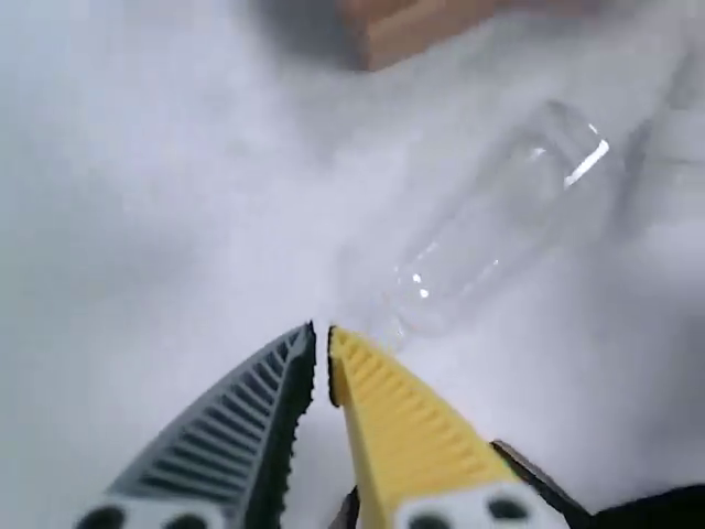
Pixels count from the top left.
Q1. distance the surface at (14, 194) and the surface at (223, 338)
Options: 56.0 cm | 5.4 cm | 25.6 cm | 11.7 cm
A1. 11.7 cm

Q2. From where this photo was taken, how far away is the surface at (14, 194)?
Options: 37.7 cm | 8.7 cm | 23.1 cm | 14.1 cm
A2. 23.1 cm

Q3. The surface at (76, 107) or the surface at (393, 392), which one's closer?
Options: the surface at (393, 392) | the surface at (76, 107)
A3. the surface at (393, 392)

Q4. What's the range from the camera to the surface at (231, 163)?
Options: 22.4 cm | 34.7 cm
A4. 22.4 cm

Q5. is the camera less than 30 cm away from the surface at (315, 279)
Options: Yes | No
A5. Yes

Q6. Range to the surface at (629, 200)?
Options: 10.8 cm | 5.4 cm | 21.4 cm | 42.4 cm
A6. 21.4 cm

